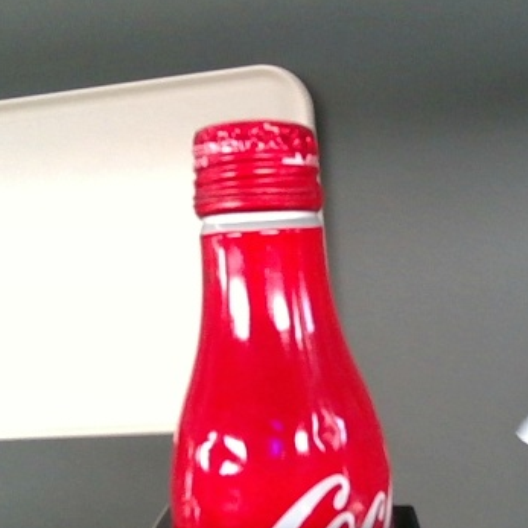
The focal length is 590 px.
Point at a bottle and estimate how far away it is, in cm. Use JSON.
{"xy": [280, 475], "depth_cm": 11.4}
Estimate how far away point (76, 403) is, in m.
0.475
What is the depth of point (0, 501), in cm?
49.9
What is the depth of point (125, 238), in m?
0.450
